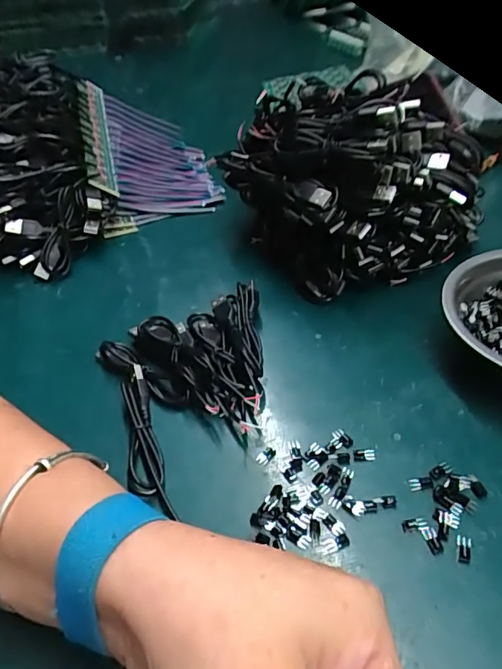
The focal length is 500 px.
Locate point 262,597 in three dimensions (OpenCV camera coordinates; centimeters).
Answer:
(0.4, 8.2, 15.6)

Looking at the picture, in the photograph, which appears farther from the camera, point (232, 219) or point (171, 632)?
point (232, 219)

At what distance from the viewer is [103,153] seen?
1.625 feet

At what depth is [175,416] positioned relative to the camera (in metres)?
0.322

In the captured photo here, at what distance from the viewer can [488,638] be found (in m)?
0.219

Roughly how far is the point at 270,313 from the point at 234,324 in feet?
0.159

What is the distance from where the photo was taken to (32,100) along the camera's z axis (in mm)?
455

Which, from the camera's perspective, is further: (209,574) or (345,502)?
(345,502)

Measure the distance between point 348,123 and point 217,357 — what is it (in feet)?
0.649

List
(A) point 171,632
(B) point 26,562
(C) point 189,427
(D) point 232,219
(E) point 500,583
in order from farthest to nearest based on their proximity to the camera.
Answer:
(D) point 232,219
(C) point 189,427
(E) point 500,583
(B) point 26,562
(A) point 171,632

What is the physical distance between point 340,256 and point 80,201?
24.0 centimetres

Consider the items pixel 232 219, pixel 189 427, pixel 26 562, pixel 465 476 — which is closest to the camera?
pixel 26 562

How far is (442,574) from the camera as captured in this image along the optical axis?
0.786 feet

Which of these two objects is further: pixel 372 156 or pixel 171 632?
pixel 372 156

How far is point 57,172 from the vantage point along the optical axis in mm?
445

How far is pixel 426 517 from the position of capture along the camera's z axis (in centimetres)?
25.9

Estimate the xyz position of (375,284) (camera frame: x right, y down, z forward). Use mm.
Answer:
(101, -41, 404)

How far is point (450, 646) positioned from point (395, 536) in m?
0.051

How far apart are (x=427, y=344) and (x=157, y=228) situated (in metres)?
0.284

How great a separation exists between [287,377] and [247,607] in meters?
0.200

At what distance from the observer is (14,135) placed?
1.401ft

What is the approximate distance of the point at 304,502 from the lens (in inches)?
10.58

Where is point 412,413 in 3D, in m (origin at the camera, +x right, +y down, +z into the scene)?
(0.102, 0.050, 0.313)
